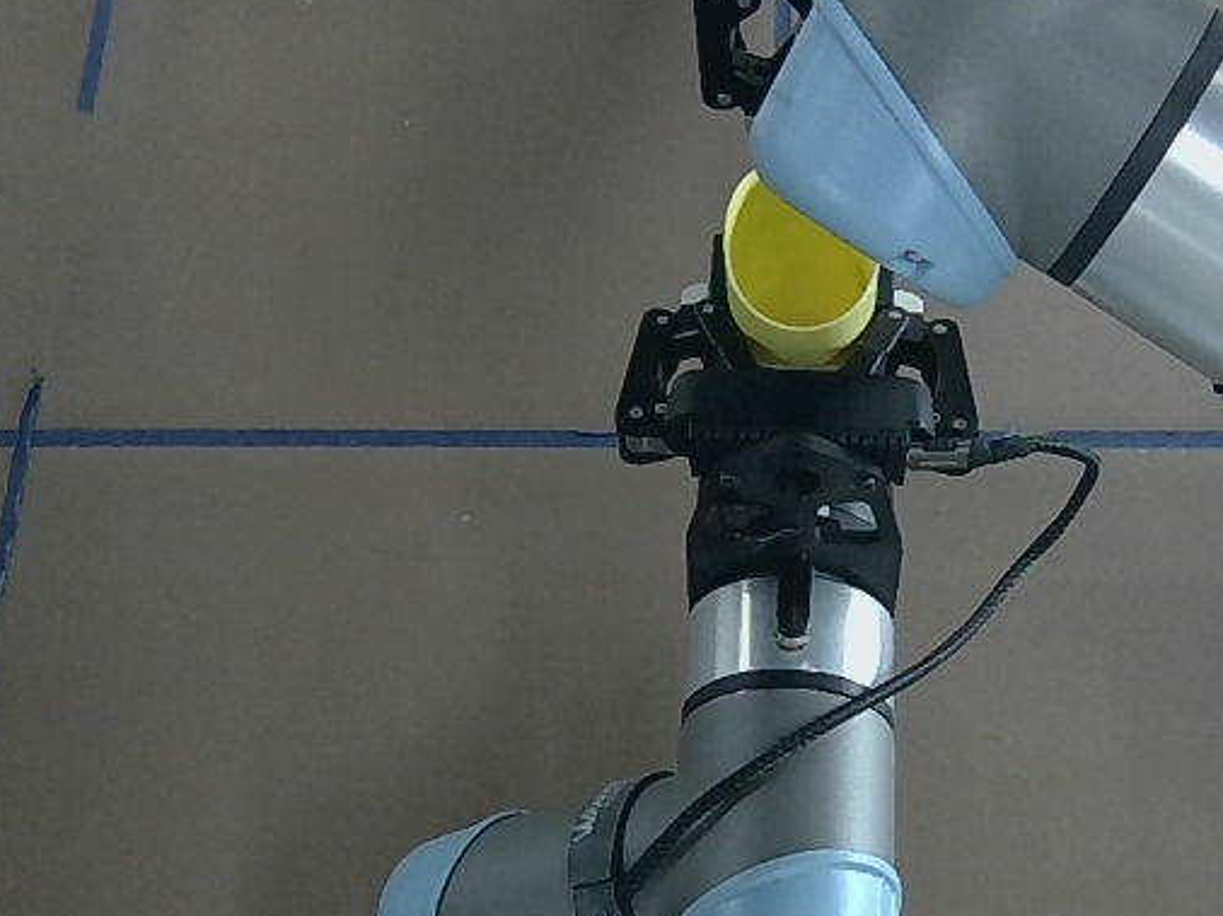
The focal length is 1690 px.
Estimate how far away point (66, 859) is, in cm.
81.6
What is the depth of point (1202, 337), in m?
0.414
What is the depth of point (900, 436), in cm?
54.9
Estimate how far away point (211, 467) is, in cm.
88.9
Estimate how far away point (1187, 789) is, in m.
0.831
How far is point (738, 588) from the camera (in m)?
0.587
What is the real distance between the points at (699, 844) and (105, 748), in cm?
42.5
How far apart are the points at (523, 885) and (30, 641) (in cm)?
41.3
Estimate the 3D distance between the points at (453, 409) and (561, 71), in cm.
22.5
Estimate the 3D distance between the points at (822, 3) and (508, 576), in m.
0.501
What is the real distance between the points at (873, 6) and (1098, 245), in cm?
7.7
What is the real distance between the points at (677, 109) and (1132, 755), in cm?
45.4
